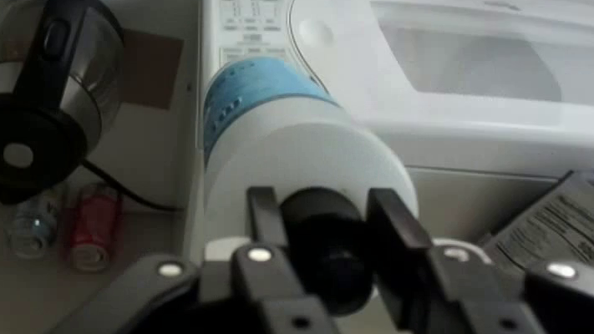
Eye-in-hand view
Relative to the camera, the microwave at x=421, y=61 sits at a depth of 574mm.
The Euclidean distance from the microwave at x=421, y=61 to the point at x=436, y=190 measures 134mm.
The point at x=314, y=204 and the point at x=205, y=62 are 376mm apart.
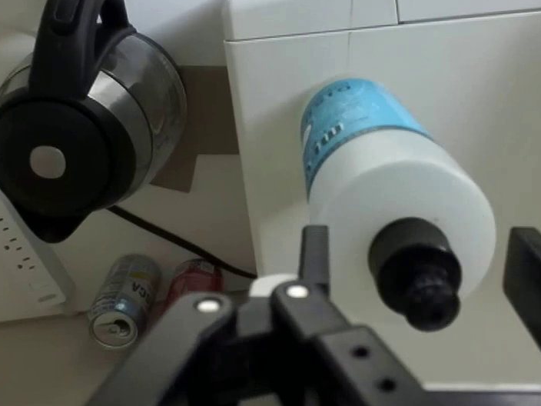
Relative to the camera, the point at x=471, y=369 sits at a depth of 451mm.
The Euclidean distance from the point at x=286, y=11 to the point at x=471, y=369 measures 318mm.
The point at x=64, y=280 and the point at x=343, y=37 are 545mm apart.
